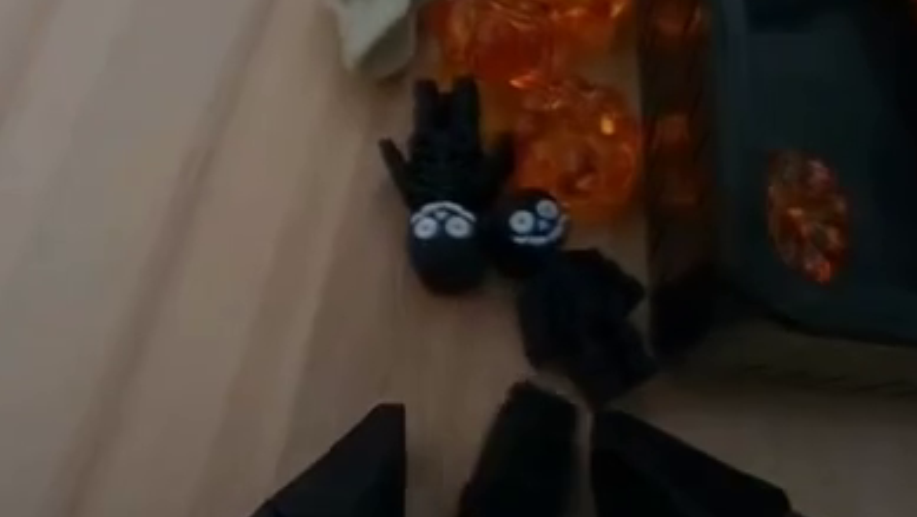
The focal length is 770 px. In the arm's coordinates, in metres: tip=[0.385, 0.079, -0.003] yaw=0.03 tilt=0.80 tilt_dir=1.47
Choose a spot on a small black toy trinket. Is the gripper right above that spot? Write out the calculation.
Small black toy trinket: at (508, 504)
Where the gripper would land: (519, 449)
Gap right in the picture ≈ -0.002 m
Gap up in the picture ≈ -0.009 m
Picture right, in the arm's axes = (cos(yaw), sin(yaw)) = (cos(0.03), sin(0.03)) = (1.000, 0.030)
Picture up, in the arm's axes = (-sin(yaw), cos(yaw)) = (-0.030, 1.000)
Move = gap right × picture right + gap up × picture up = -0.002 × (1.000, 0.030) + (-0.009) × (-0.030, 1.000) = (-0.002, -0.009) m
New position = tip + move = (0.385, 0.079) + (-0.002, -0.009) = (0.383, 0.070) m
Length of the move = √((-0.002)² + (-0.009)²) = 0.009 m
Lined up (within 0.02 m)? 0.009 < 0.02, so yes
